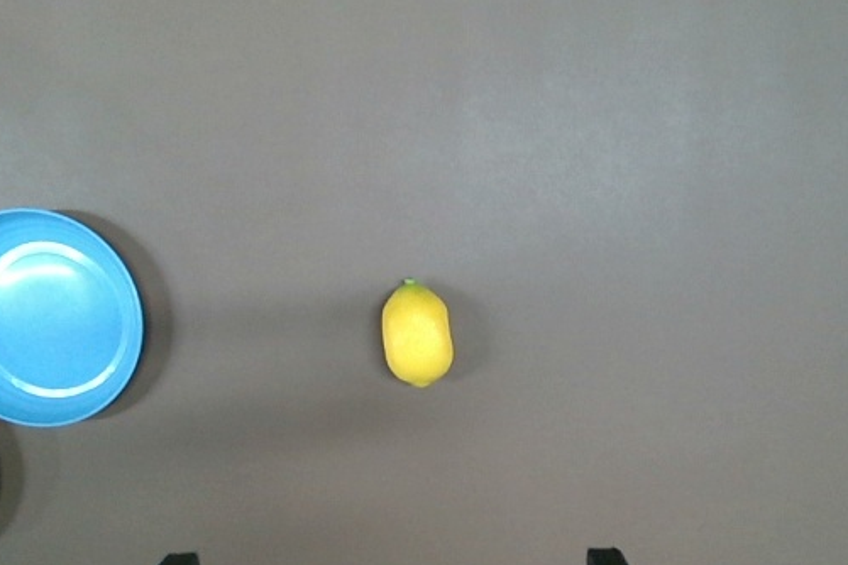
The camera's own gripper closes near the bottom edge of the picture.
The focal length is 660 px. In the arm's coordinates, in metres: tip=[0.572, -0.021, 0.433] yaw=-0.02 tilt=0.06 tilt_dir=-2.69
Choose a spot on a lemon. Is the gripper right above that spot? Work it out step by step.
Lemon: pixel (418, 342)
Where the gripper would land: (445, 325)
Error right in the image ≈ -0.022 m
Error up in the image ≈ -0.012 m
Image right, in the arm's axes = (cos(yaw), sin(yaw)) = (cos(-0.02), sin(-0.02)) = (1.000, -0.020)
Image up, in the arm's axes = (-sin(yaw), cos(yaw)) = (0.020, 1.000)
Move = error right × image right + error up × image up = -0.022 × (1.000, -0.020) + (-0.012) × (0.020, 1.000) = (-0.022, -0.012) m
Goal = tip + move = (0.572, -0.021) + (-0.022, -0.012) = (0.550, -0.033) m
Length of the move = √((-0.022)² + (-0.012)²) = 0.025 m
Lined up (within 0.02 m)? 0.025 ≥ 0.02, so no
